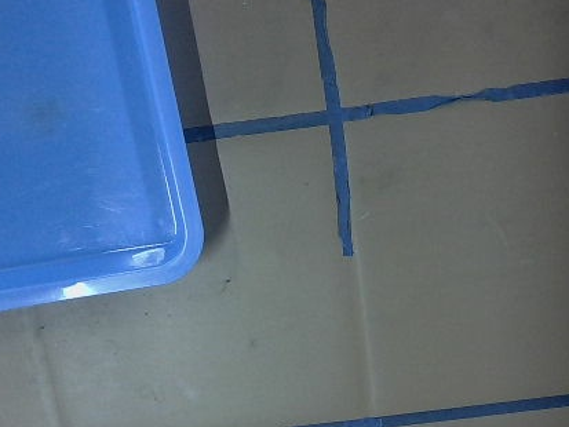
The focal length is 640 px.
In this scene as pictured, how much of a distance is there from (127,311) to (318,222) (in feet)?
0.53

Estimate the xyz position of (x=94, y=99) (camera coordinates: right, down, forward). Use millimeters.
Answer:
(-132, -79, 465)

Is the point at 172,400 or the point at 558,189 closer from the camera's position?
the point at 558,189

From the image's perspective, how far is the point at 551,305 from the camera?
0.47m

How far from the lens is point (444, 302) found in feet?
1.55

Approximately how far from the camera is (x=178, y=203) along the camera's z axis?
0.45 m

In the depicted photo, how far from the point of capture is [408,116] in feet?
1.48

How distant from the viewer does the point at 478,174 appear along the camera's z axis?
0.45 m

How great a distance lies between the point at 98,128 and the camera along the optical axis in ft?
1.54

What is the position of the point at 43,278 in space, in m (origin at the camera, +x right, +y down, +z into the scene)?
(-0.175, 0.048, 0.479)

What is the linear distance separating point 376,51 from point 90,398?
34.1cm

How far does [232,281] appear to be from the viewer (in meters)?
0.48

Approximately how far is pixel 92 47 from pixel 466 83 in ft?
0.85

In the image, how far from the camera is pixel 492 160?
45.1 centimetres

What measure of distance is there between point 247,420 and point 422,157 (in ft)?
0.80

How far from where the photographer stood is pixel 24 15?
0.46 meters

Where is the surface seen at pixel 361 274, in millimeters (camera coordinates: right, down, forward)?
(57, 46, 473)

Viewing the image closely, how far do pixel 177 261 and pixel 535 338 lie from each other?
27.3 cm

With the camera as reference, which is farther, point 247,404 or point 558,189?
point 247,404

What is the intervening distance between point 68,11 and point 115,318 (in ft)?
0.72

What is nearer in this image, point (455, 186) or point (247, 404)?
point (455, 186)
